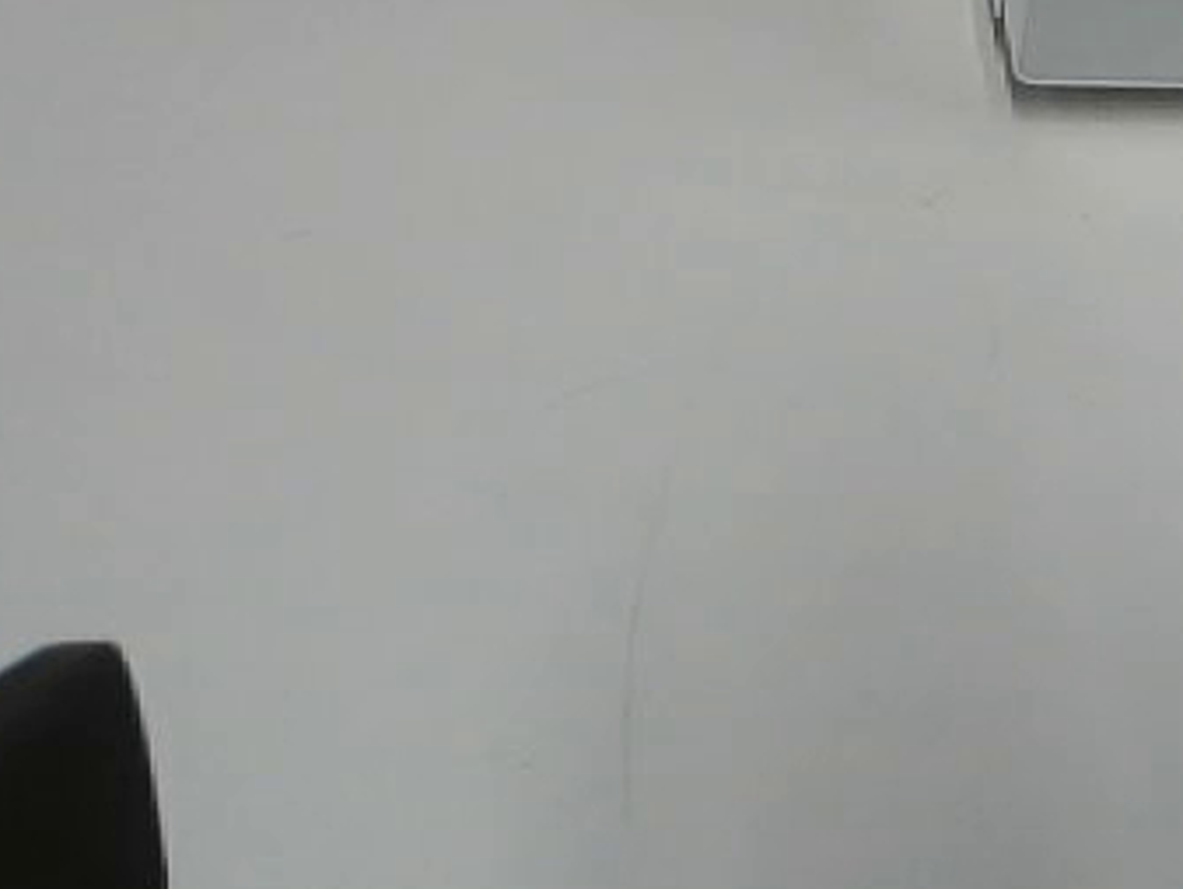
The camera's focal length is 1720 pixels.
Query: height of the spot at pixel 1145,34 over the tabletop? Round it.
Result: 3 centimeters
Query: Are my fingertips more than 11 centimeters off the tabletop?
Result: Yes
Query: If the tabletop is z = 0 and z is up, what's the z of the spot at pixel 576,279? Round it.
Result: 0 centimeters
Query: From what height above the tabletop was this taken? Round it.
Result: 36 centimeters
